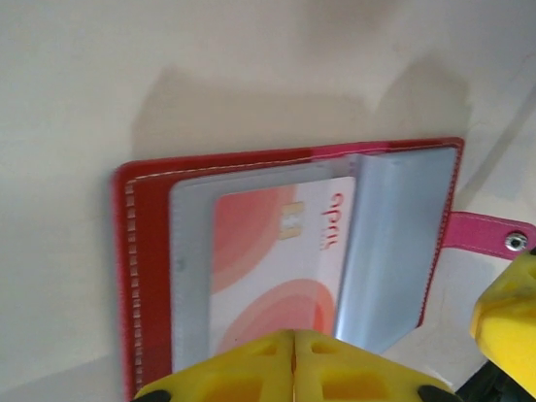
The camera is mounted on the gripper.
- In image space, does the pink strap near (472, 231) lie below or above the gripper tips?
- above
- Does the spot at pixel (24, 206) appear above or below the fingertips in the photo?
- above
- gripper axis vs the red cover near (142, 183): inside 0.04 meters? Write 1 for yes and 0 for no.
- 0
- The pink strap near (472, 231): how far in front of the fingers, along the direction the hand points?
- approx. 104 millimeters
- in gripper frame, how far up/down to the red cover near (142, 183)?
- 40 millimeters up
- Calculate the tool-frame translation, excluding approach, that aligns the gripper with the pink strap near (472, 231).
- 94 millimeters right, 25 millimeters down
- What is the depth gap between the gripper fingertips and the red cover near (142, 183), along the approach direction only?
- approx. 9 millimeters
